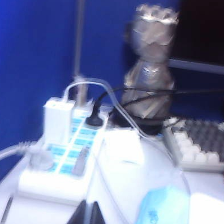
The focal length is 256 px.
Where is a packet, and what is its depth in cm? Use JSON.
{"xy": [163, 214], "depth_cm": 29.9}
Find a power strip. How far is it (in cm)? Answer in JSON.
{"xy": [67, 153], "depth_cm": 42.2}
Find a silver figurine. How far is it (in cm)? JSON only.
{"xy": [152, 67], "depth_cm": 57.2}
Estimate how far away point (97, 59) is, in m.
0.698
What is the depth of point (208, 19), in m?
0.504
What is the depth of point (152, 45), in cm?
55.2
